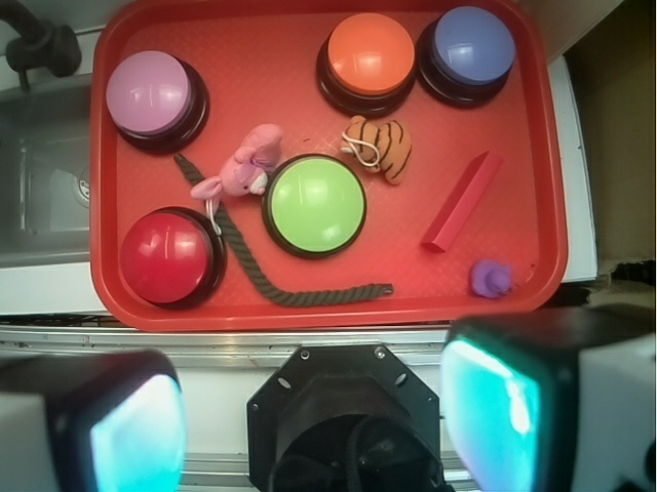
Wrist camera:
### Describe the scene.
A red tray holds five round, domed buttons in different colours, along with small plush toys, a dark rope, a red block and a little purple object. To the left is a grey sink with a dark tap. Parts of the gripper show at the bottom, with a glowing blue-green light on each side.

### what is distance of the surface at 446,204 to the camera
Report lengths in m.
The depth is 0.295 meters.

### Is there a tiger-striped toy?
Yes, an orange one with dark stripes.

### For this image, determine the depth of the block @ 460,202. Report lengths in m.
About 0.273 meters.

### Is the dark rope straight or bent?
The rope is bent, curving near its middle.

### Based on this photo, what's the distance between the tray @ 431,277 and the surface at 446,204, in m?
I get 0.065 meters.

